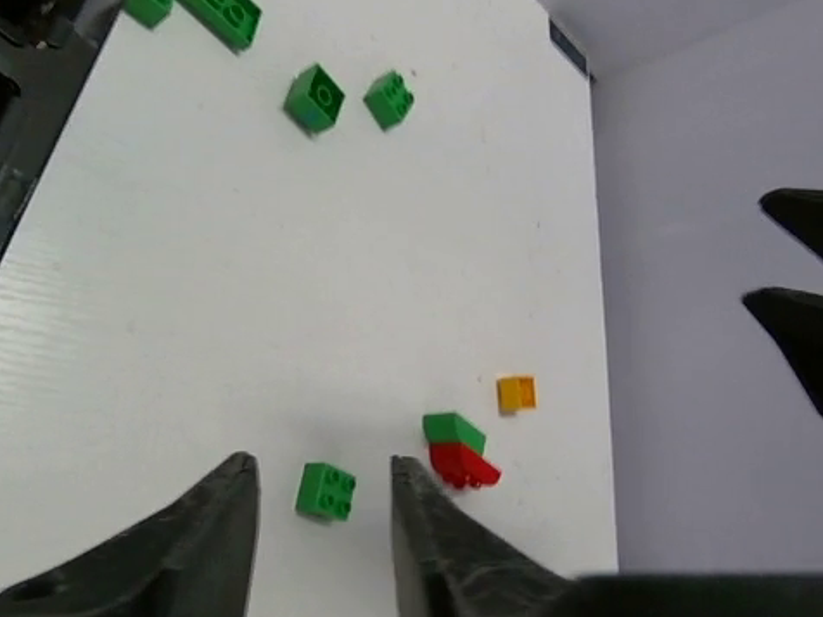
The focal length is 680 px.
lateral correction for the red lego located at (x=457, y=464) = right
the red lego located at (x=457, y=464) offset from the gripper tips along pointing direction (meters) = 0.220
